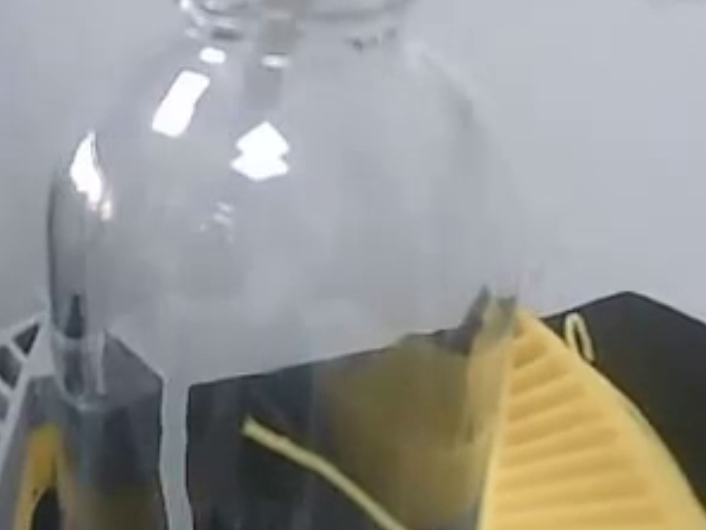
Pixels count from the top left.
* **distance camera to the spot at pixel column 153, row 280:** 9 centimeters
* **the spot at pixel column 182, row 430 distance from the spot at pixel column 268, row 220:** 2 centimeters
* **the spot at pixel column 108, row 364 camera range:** 10 centimeters
